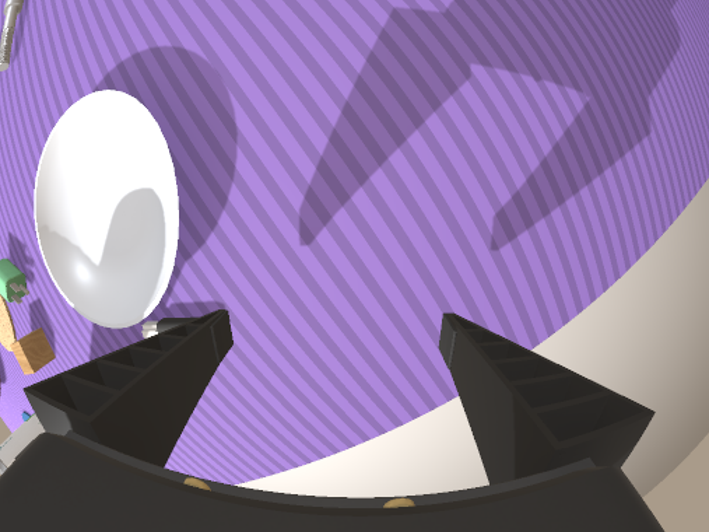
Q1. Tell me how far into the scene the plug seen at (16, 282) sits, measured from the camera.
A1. Approximately 15 centimeters.

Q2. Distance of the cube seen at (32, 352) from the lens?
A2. Around 16 centimeters.

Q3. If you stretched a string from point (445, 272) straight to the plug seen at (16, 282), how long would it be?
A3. Approximately 36 centimeters.

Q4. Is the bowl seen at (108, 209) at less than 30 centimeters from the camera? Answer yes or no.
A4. Yes.

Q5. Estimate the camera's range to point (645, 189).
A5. Point (645, 189) sits about 14 centimeters away.

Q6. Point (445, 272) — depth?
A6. About 16 centimeters.

